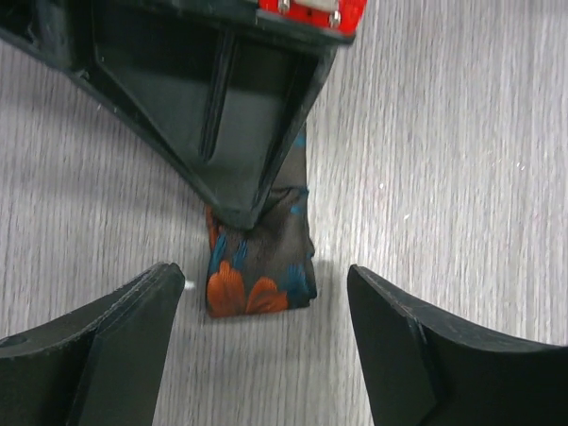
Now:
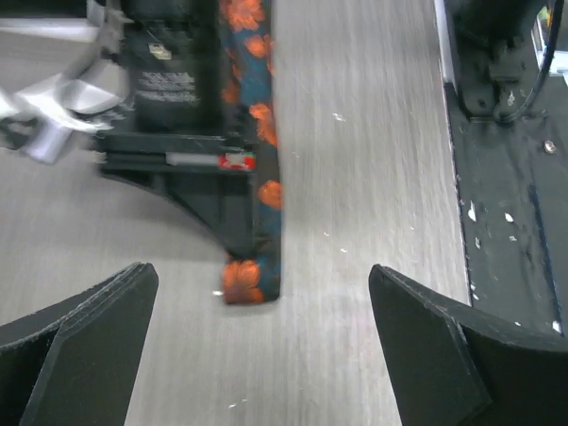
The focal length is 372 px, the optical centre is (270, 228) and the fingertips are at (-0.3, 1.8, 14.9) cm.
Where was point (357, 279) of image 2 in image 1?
[424, 267]
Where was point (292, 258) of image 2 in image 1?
[323, 224]
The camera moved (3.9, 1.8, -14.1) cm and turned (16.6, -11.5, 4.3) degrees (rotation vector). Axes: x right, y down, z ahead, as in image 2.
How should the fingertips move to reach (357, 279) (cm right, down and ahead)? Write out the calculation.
Match in image 1: (424, 267)
Lens distortion: small
With the camera's turn undone = (424, 267) rotated by (-16.6, 11.5, -4.3) degrees = (546, 377)
Parallax in x = 546 - 357 = 189 px
Pixels from centre = 546 - 270 = 276 px
Depth = (focal length * move right - pixels from centre * move ahead) / parallax = (372 * 3.9 - 276 * (-14.1)) / 189 = (1450.8 - (-3891.6)) / 189 = 5342.4 / 189 = 28.3 cm
Right of the camera = (x - centre x) * depth / focal length = (357 - 270) * 28.3 / 372 = 6.6 cm
Down from the camera = (y - centre y) * depth / focal length = (279 - 228) * 28.3 / 372 = 3.9 cm
From the fingertips = (right, down, depth) - fingertips = (6.6, 3.9, 28.3) - (-0.3, 1.8, 14.9) = (6.9, 2.1, 13.4) cm
If I closed now, would that point be between the fingertips? no
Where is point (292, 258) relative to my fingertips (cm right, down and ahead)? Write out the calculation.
Match in image 1: (323, 224)
Lens distortion: small
With the camera's turn undone = (323, 224) rotated by (-16.6, 11.5, -4.3) degrees = (411, 330)
Parallax in x = 411 - 292 = 119 px
Pixels from centre = 411 - 270 = 141 px
Depth = (focal length * move right - pixels from centre * move ahead) / parallax = (372 * 3.9 - 141 * (-14.1)) / 119 = (1450.8 - (-1988.1)) / 119 = 3438.9 / 119 = 28.9 cm
Right of the camera = (x - centre x) * depth / focal length = (292 - 270) * 28.9 / 372 = 1.7 cm
Down from the camera = (y - centre y) * depth / focal length = (258 - 228) * 28.9 / 372 = 2.3 cm
From the fingertips = (right, down, depth) - fingertips = (1.7, 2.3, 28.9) - (-0.3, 1.8, 14.9) = (2.0, 0.5, 14.0) cm
If I closed now, would that point be between the fingertips? no
